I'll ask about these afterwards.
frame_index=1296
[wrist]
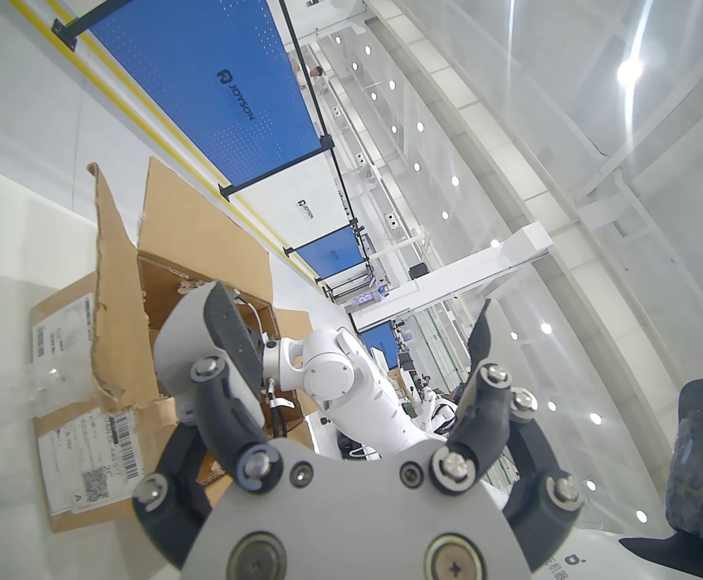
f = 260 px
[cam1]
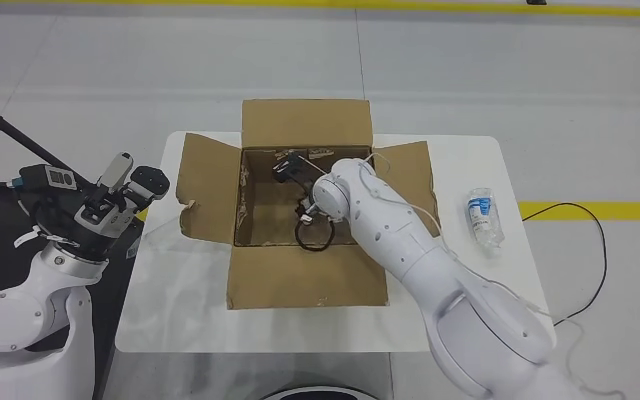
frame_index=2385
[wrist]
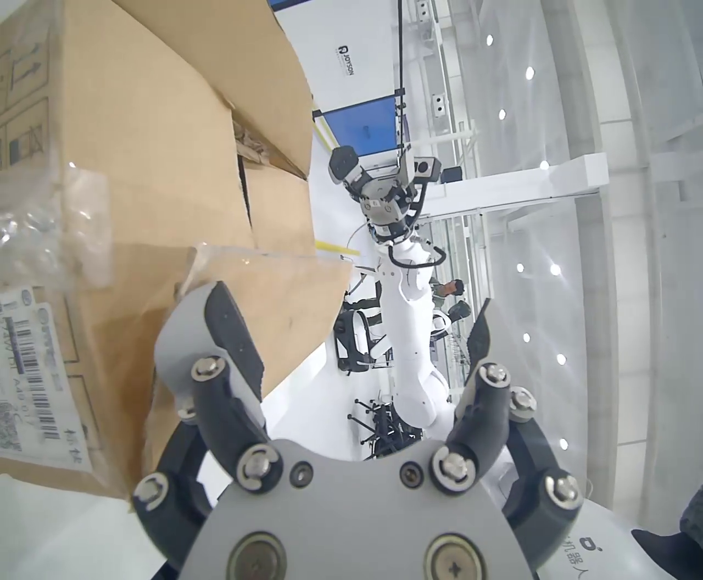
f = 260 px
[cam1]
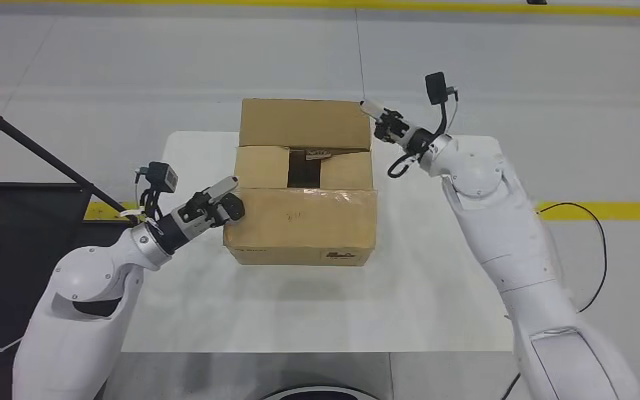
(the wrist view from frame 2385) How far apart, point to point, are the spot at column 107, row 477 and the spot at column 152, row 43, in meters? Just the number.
0.22
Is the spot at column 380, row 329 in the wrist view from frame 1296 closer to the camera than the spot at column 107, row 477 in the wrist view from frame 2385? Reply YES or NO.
NO
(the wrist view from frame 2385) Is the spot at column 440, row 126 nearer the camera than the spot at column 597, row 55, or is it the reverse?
spot at column 597, row 55
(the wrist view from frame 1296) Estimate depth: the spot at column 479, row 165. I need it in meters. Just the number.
6.38
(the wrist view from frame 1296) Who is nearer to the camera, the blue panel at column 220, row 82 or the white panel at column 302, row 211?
blue panel
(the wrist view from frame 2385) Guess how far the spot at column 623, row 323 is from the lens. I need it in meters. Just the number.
4.19
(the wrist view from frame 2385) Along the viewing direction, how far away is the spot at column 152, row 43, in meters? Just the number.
0.13
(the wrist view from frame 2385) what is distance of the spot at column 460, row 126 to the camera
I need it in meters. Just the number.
5.73
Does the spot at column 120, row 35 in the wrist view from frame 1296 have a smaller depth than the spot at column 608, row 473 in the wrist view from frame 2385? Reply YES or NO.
YES
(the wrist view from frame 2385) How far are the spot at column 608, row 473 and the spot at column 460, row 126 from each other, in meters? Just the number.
7.65
